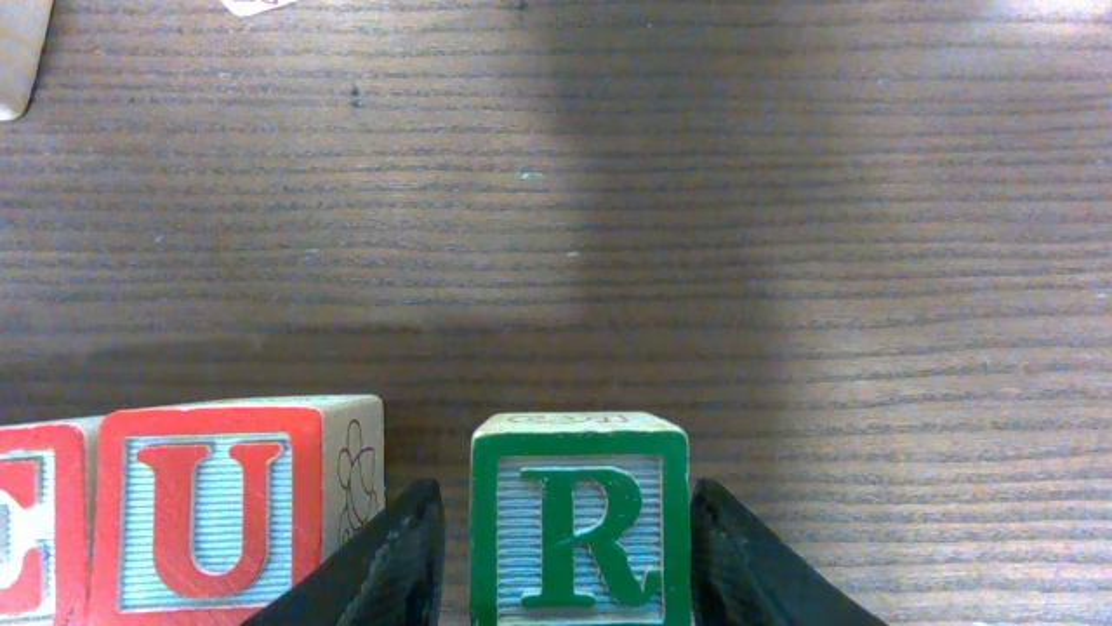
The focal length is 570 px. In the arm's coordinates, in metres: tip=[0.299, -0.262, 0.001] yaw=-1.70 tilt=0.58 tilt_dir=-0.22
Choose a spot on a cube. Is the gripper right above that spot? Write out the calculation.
Cube: pixel (581, 519)
Spot straight below the gripper: (554, 514)
Gap right in the picture: about 0.003 m
Gap up in the picture: about 0.003 m
Picture right, in the arm's axes = (cos(yaw), sin(yaw)) = (cos(-1.70), sin(-1.70)) = (-0.129, -0.992)
Picture up, in the arm's axes = (-sin(yaw), cos(yaw)) = (0.992, -0.129)
Move = gap right * picture right + gap up * picture up = 0.003 * (-0.129, -0.992) + 0.003 * (0.992, -0.129) = (0.003, -0.003) m
New position = tip + move = (0.299, -0.262) + (0.003, -0.003) = (0.302, -0.265) m
Length of the move = sqrt(0.003^2 + (-0.003)^2) = 0.004 m
Lined up (within 0.02 m)? 0.004 < 0.02, so yes
